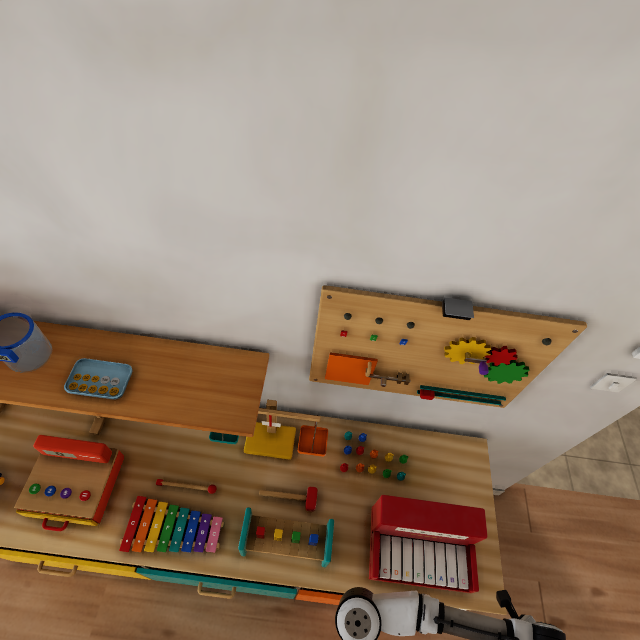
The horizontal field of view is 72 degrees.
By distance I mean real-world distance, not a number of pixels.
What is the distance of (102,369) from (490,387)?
105.9cm

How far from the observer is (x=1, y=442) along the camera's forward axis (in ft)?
4.63

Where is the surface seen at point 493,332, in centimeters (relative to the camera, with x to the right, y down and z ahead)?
(40.7, 2.9, 103.8)

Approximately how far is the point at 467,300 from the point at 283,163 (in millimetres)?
508

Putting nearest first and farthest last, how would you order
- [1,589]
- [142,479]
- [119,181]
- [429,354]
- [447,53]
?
[447,53] → [119,181] → [429,354] → [142,479] → [1,589]

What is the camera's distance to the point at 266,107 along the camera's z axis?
676mm

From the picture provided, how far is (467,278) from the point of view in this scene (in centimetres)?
93.2

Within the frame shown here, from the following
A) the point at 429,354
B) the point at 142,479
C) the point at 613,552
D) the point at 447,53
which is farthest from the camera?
the point at 613,552

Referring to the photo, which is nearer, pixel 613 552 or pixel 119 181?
pixel 119 181

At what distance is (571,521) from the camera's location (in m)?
2.04

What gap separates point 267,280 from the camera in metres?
1.01

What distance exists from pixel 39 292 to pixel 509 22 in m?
1.17

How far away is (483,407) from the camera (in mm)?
1397

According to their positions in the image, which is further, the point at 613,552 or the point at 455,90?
the point at 613,552

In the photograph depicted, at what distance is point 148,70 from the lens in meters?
0.65

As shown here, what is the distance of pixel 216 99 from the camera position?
2.213 ft

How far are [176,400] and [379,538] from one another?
0.70 meters

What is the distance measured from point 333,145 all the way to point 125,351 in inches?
32.59

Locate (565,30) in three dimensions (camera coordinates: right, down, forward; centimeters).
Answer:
(30.6, -36.1, 55.3)

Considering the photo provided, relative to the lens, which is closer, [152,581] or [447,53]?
[447,53]

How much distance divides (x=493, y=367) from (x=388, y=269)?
42.9 centimetres

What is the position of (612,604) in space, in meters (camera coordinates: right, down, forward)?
(1.230, 1.196, 1.862)

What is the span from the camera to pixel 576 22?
0.55 m
